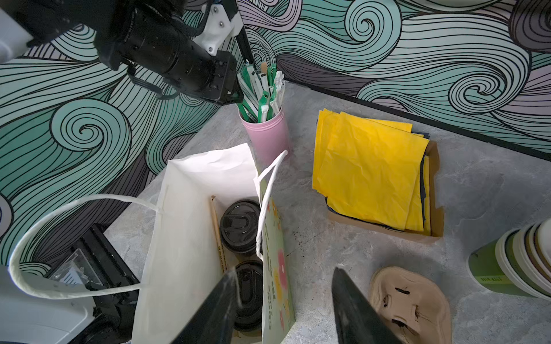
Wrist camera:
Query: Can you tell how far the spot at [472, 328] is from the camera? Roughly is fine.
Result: 32 centimetres.
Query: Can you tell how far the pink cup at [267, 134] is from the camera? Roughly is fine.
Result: 45 centimetres.
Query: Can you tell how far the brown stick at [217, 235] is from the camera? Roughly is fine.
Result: 34 centimetres.
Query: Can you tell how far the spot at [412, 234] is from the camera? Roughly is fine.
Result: 36 centimetres.
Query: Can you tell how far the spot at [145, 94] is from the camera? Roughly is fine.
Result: 55 centimetres.
